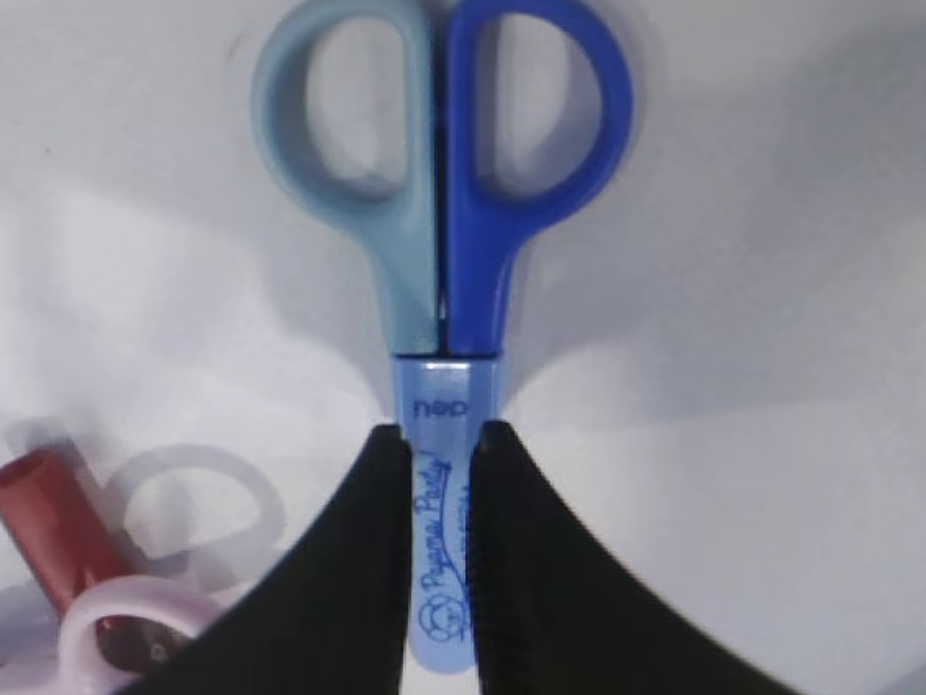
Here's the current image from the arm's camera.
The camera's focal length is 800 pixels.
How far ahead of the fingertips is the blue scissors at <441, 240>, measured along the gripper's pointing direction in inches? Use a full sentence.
Only counting the approach direction, the blue scissors at <441, 240> is forward of the fingertip plane by 0.5 inches.
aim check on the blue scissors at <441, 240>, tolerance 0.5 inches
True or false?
False.
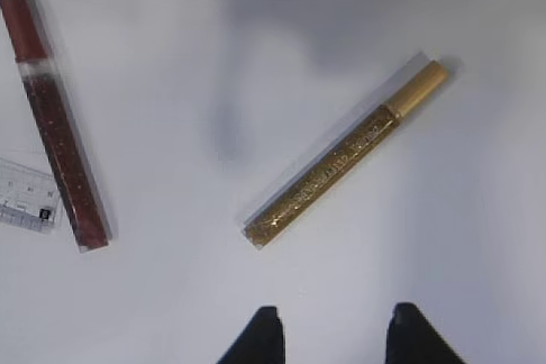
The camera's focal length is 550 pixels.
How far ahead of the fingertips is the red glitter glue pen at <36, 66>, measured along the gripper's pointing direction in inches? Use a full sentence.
Only counting the approach direction, the red glitter glue pen at <36, 66> is forward of the fingertip plane by 7.2 inches.
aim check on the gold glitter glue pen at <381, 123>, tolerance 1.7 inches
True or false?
True.
